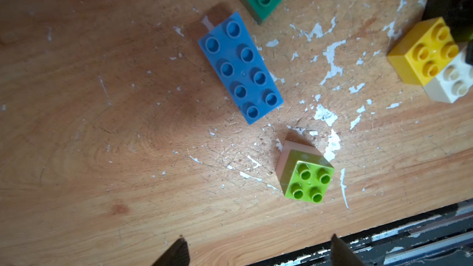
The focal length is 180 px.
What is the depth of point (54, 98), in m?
0.138
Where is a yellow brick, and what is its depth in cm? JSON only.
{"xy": [426, 49], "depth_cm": 13.5}
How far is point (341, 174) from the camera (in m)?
0.189
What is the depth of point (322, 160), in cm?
14.6
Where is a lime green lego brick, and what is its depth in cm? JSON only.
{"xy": [306, 176], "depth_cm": 13.6}
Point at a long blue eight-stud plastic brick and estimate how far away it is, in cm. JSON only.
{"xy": [229, 48], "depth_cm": 12.1}
